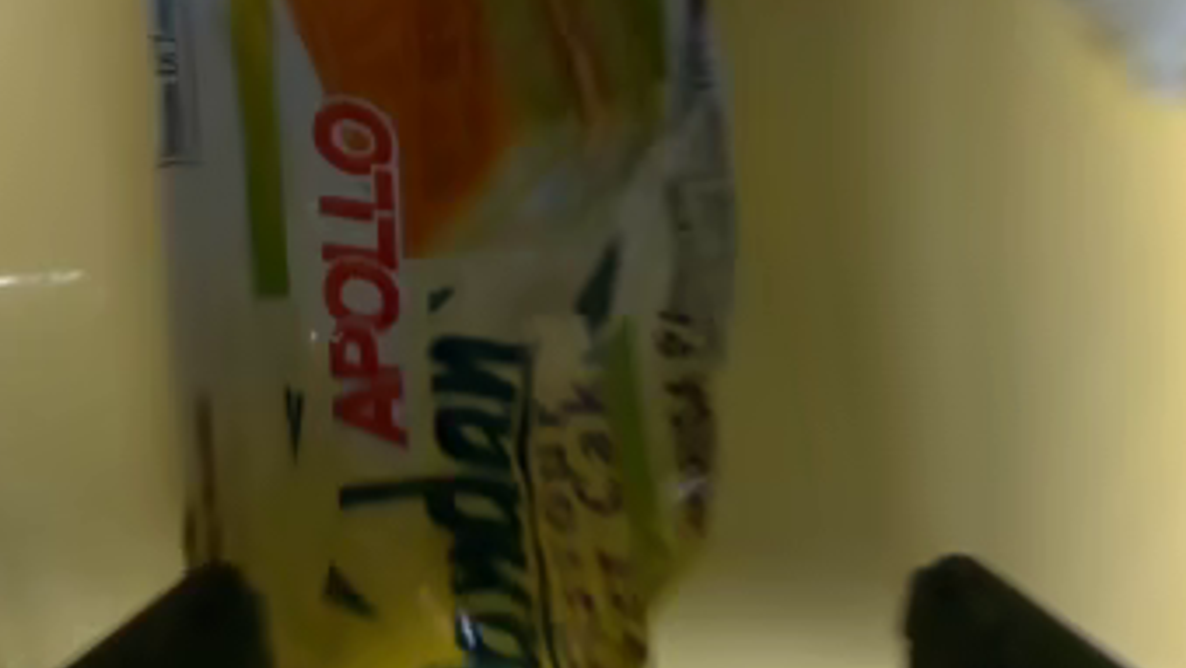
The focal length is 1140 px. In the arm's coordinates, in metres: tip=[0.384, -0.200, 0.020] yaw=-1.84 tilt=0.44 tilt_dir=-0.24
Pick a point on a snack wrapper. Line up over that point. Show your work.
Snack wrapper: pixel (446, 134)
Where the gripper would land: (566, 594)
Error right in the picture ≈ -0.011 m
Error up in the picture ≈ 0.040 m
Picture right, in the arm's axes = (cos(yaw), sin(yaw)) = (cos(-1.84), sin(-1.84)) = (-0.266, -0.964)
Picture up, in the arm's axes = (-sin(yaw), cos(yaw)) = (0.964, -0.266)
Move = error right * picture right + error up * picture up = -0.011 * (-0.266, -0.964) + 0.040 * (0.964, -0.266) = (0.041, 0.000) m
Goal = tip + move = (0.384, -0.200) + (0.041, 0.000) = (0.425, -0.200) m
Distance to move = sqrt(0.041^2 + 0.000^2) = 0.041 m
Lined up already (within 0.02 m)? 0.041 >= 0.02, so no
